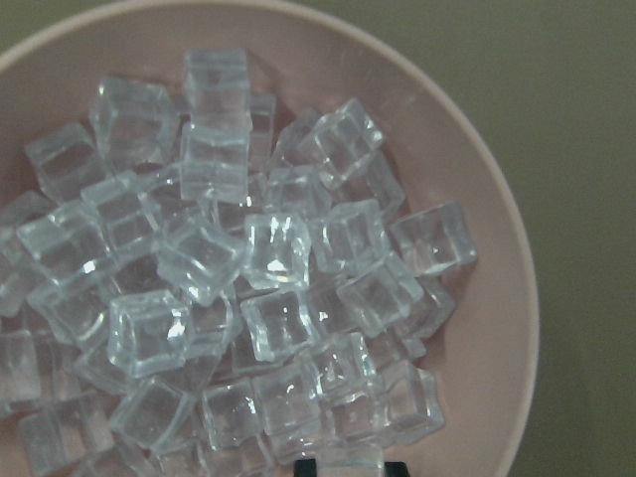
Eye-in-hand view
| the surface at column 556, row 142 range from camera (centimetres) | 27.6 |
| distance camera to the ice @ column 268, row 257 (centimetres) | 18.4 |
